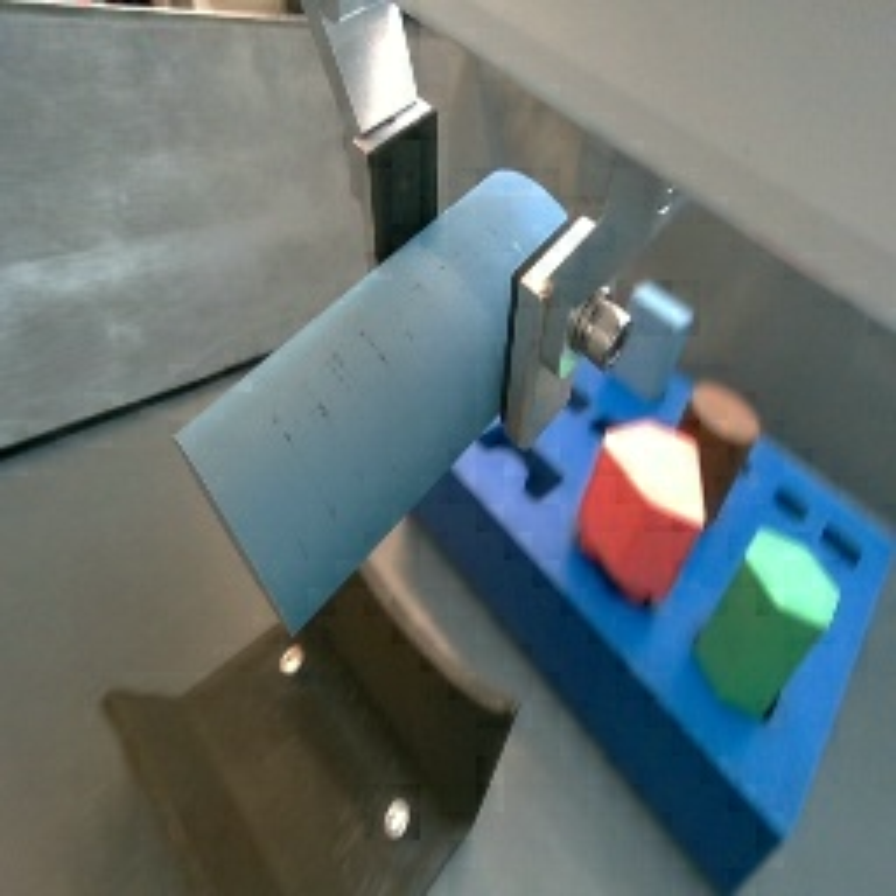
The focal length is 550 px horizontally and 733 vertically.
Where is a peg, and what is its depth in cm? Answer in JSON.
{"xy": [365, 428], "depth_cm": 11.7}
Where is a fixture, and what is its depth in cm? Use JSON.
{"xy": [281, 761], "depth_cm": 24.0}
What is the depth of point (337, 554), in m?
0.117
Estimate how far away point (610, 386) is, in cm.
40.7
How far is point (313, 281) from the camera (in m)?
0.456
